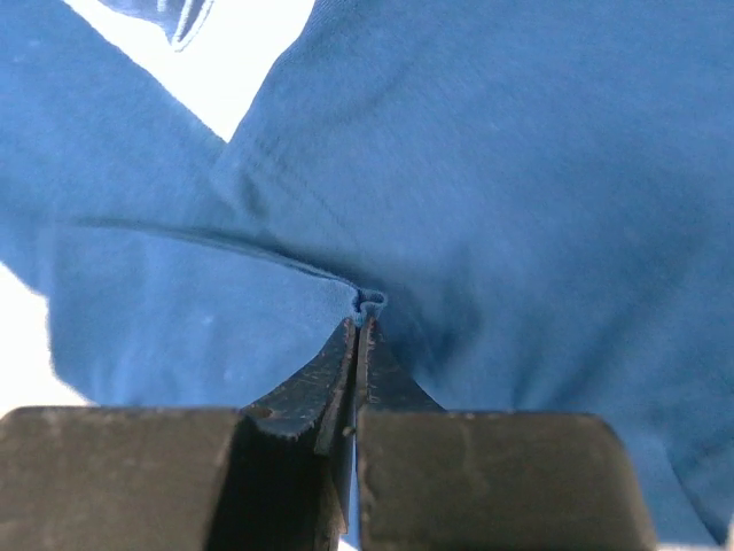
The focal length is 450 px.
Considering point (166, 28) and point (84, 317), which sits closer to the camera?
point (166, 28)

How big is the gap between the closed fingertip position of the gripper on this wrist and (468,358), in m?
0.045

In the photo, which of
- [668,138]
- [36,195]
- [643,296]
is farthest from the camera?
[36,195]

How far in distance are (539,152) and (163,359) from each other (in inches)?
7.13

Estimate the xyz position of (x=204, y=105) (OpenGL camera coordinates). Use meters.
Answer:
(-0.059, 0.058, -0.154)

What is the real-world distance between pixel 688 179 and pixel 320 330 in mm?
133

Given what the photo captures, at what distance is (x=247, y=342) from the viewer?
19.3cm

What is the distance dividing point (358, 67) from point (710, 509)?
8.35 inches

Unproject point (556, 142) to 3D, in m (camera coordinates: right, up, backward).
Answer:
(0.053, 0.038, -0.132)

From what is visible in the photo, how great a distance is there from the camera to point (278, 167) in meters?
0.155

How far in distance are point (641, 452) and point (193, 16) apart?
22.5 cm

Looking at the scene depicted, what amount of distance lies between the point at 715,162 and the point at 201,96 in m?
0.160

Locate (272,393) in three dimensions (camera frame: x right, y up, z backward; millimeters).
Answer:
(-20, -23, -86)

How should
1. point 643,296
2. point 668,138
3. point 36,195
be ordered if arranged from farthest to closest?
point 36,195
point 643,296
point 668,138

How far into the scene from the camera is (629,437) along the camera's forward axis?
17.3cm

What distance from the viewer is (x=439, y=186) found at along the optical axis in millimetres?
148

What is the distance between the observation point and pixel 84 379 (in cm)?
22.4

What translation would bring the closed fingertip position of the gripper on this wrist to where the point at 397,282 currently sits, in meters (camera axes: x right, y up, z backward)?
(0.013, 0.015, -0.017)

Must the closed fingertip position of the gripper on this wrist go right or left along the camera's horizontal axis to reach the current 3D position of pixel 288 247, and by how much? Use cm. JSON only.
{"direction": "left", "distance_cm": 2.8}

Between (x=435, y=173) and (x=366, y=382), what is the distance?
0.264 ft

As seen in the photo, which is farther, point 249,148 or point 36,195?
point 36,195

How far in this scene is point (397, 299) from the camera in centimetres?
16.8

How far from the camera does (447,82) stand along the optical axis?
0.438ft

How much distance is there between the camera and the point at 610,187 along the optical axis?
13.5 centimetres

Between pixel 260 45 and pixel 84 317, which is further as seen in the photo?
pixel 84 317

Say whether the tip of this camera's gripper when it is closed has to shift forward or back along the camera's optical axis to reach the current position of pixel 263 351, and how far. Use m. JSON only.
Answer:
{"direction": "forward", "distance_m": 0.043}

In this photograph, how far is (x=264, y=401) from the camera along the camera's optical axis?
0.081 meters
